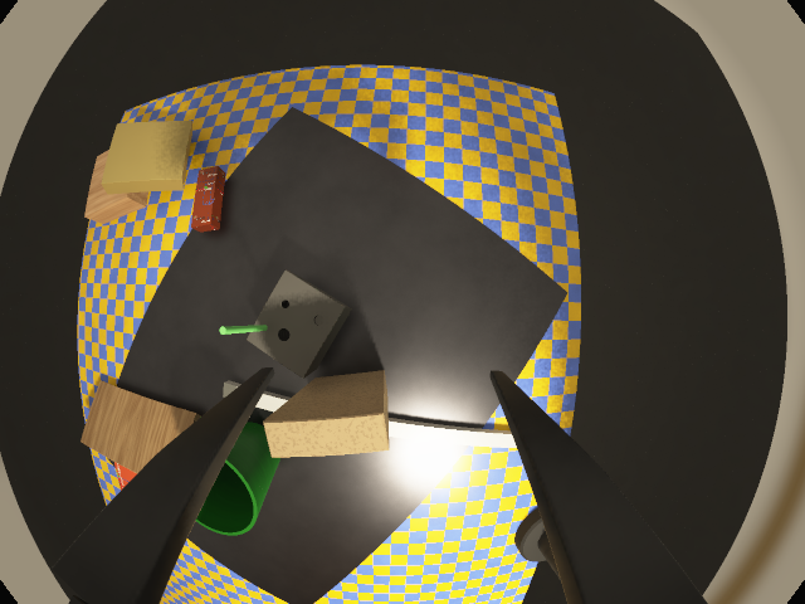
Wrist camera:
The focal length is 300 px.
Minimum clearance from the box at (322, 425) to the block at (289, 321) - 0.8 centimetres
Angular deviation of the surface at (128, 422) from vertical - 55 deg
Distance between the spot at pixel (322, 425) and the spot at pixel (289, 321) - 10.7 centimetres
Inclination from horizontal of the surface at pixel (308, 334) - 0 deg
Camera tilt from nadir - 4 deg
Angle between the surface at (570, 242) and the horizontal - 0 deg
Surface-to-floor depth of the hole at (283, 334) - 1.9 centimetres
